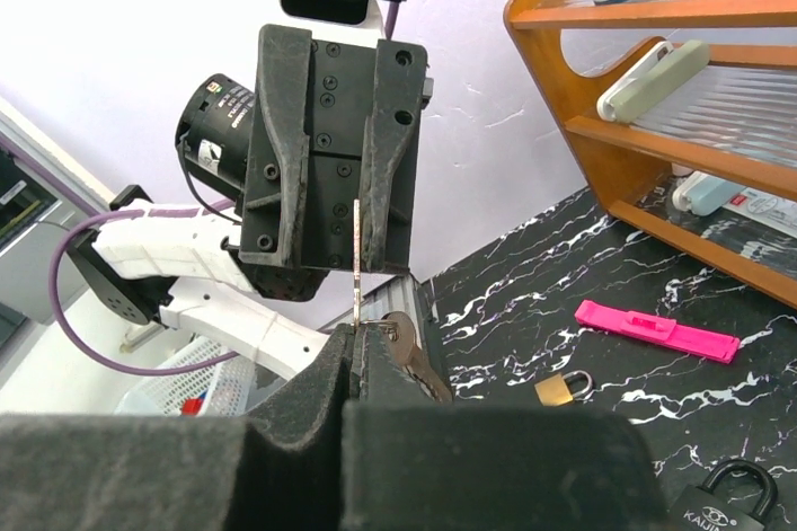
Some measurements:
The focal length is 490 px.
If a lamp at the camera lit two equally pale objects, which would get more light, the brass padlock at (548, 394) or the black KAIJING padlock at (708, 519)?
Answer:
the black KAIJING padlock
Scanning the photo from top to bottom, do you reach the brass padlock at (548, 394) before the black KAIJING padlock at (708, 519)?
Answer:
yes
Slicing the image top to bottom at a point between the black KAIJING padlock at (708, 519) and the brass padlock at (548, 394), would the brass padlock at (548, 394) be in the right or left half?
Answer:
left
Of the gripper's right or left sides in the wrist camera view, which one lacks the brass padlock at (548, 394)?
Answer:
left
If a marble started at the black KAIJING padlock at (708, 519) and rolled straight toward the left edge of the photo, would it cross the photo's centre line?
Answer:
yes
